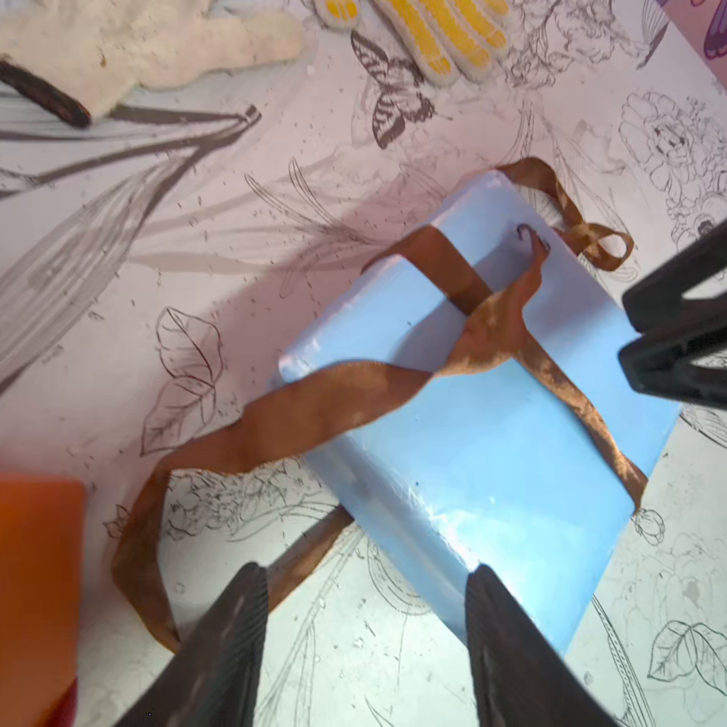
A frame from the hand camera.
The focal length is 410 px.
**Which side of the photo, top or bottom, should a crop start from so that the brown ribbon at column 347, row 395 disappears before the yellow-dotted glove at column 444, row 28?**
Bottom

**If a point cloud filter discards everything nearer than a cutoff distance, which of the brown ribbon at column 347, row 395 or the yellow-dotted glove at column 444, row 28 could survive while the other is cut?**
The yellow-dotted glove

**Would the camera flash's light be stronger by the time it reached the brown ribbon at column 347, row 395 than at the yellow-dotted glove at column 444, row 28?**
Yes

